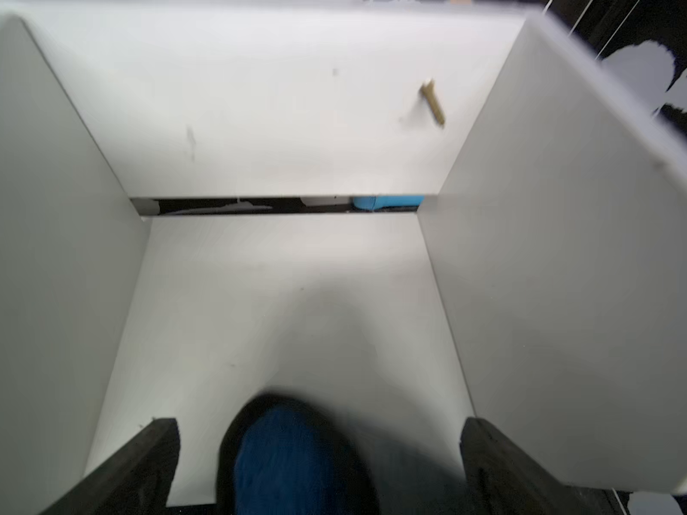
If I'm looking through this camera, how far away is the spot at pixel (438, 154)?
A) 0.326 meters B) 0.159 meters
B) 0.159 meters
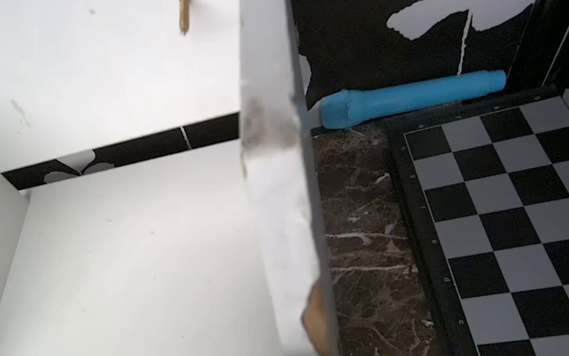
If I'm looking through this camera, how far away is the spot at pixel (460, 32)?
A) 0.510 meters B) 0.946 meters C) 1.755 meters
A) 0.510 meters
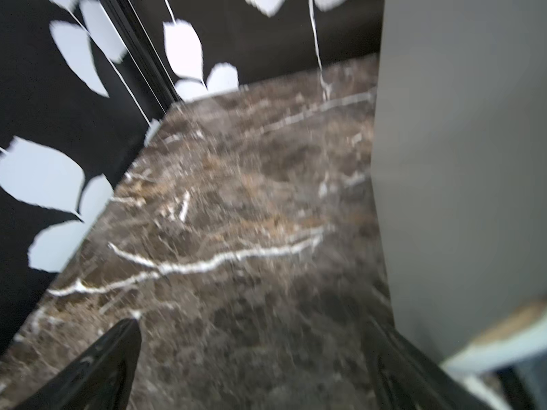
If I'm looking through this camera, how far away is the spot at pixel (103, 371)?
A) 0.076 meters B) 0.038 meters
A) 0.076 meters
